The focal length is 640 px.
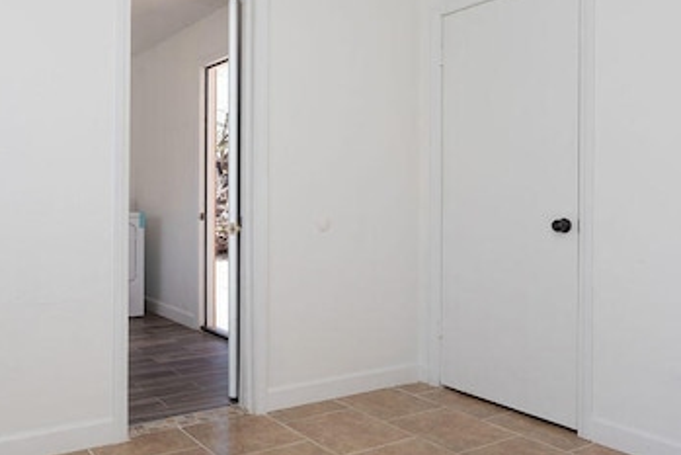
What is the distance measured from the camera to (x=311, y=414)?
3.25 meters

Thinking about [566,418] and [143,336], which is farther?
[143,336]

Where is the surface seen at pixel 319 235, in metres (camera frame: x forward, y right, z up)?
(3.48, -0.13, -0.05)

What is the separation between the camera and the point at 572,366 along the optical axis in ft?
10.4

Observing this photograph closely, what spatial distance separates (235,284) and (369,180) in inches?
38.7

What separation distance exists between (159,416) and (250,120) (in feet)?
5.19

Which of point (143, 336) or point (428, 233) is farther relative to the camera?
point (143, 336)

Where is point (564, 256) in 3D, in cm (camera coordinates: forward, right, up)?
(318, 105, -14)

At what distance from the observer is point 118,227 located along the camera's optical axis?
2.74m

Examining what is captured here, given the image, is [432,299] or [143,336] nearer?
[432,299]

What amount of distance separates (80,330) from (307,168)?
1.45m

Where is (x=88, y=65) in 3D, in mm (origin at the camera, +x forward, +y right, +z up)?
(2644, -1086, 697)

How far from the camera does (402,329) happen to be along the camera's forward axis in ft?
12.6

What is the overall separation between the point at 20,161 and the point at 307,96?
5.02 feet

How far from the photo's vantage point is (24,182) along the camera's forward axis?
8.15 ft

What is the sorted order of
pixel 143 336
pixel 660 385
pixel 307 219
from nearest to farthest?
pixel 660 385 < pixel 307 219 < pixel 143 336

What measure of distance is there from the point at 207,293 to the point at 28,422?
2.73 metres

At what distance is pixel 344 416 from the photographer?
3.24 meters

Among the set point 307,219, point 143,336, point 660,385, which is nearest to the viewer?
point 660,385

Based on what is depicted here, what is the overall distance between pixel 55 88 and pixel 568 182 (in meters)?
2.36

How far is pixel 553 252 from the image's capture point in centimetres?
323

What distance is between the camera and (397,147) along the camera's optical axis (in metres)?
3.82

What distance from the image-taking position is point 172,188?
18.6ft
